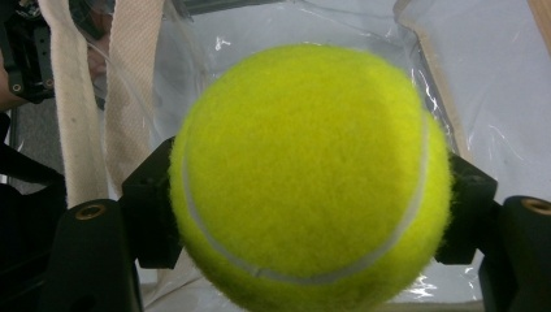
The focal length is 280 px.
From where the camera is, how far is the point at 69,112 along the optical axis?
83 millimetres

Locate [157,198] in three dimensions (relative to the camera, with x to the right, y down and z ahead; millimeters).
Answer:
(-30, 11, 72)

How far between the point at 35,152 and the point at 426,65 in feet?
4.235

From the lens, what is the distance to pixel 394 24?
1.035 ft

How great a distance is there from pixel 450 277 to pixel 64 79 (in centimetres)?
31.1

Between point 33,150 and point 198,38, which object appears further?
point 33,150

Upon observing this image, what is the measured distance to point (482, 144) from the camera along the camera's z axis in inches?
10.61

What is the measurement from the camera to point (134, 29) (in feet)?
0.468

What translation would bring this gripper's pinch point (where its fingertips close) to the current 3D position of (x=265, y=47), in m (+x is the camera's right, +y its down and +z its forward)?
(-0.019, -0.129, 0.205)

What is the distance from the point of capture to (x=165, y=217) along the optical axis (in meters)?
0.075

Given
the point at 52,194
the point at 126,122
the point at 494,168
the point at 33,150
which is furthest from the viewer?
the point at 33,150

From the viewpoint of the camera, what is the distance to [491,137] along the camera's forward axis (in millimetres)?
270

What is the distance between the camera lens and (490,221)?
74 millimetres

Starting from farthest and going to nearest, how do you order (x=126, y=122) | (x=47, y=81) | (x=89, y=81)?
(x=47, y=81) > (x=126, y=122) > (x=89, y=81)

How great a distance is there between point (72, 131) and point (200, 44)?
260 millimetres

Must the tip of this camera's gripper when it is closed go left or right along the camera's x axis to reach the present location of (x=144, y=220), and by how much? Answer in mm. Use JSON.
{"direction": "left", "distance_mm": 43}

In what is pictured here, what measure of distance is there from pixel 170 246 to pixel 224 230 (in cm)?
2.7

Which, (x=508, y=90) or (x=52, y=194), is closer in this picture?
(x=508, y=90)

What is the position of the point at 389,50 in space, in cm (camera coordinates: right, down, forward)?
(12.4, -11.5, 30.5)

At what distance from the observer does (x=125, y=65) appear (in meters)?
0.139

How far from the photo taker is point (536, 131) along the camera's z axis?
27.2 cm

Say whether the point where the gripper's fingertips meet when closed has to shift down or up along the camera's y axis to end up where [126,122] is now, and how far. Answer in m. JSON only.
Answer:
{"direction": "up", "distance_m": 0.022}

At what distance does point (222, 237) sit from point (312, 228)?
0.063 feet

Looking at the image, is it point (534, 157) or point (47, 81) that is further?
point (534, 157)

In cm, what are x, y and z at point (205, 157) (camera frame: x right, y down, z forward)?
(-1.6, 0.1, 6.4)

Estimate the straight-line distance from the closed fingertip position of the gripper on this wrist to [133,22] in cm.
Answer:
11.3

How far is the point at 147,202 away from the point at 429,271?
27.1cm
